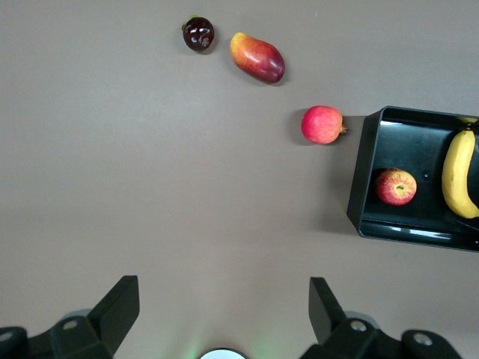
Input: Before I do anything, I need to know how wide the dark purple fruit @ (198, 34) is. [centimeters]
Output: 6.3 centimeters
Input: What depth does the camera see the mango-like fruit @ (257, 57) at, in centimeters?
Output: 54.2 centimeters
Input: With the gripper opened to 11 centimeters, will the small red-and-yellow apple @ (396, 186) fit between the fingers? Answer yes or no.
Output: Yes
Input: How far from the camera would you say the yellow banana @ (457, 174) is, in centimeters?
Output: 57.4 centimeters
